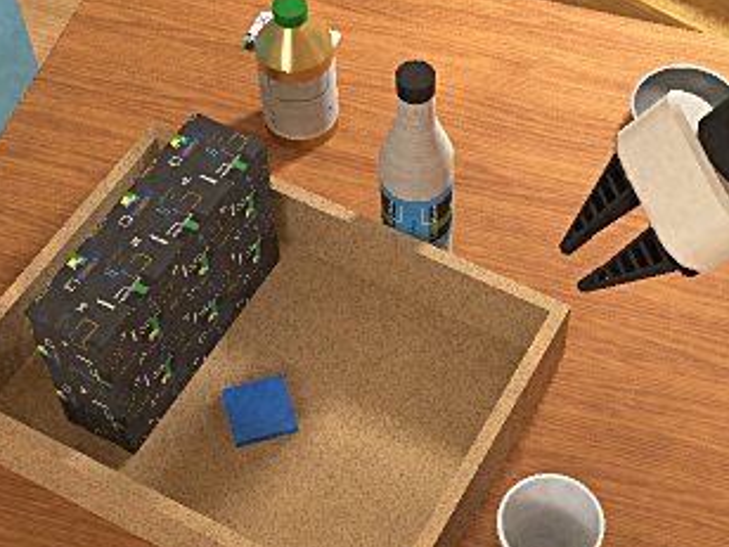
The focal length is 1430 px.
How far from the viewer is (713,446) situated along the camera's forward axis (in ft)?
3.73

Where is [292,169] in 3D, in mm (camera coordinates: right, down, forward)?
(-65, -95, 1318)

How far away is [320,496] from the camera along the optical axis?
1.13 meters

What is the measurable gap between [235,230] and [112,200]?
13.7 centimetres

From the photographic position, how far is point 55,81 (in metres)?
1.39

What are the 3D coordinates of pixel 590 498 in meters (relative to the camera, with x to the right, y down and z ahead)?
(0.164, 0.163, 1.029)

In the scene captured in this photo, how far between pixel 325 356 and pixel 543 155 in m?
0.29

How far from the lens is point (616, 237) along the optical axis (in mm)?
1261

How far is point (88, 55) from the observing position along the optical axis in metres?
1.41

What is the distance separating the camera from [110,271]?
1.06m

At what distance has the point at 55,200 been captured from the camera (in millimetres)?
1307

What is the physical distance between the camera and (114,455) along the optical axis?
115.4cm

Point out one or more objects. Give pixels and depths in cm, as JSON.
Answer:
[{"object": "tile", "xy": [259, 410], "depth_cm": 116.2}, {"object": "bottle", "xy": [297, 76], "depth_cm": 125.0}]
